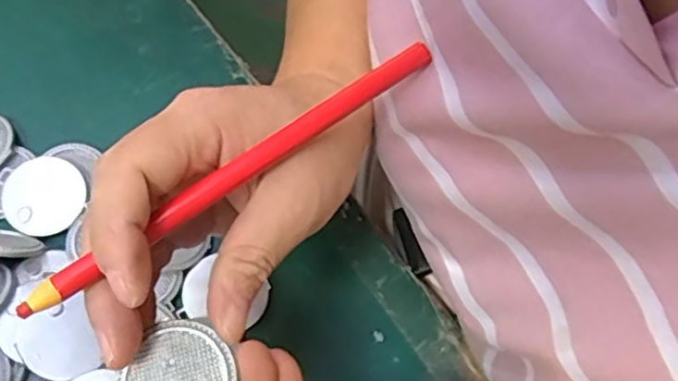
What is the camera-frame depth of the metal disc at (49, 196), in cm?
33.4
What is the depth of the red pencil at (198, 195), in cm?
22.0
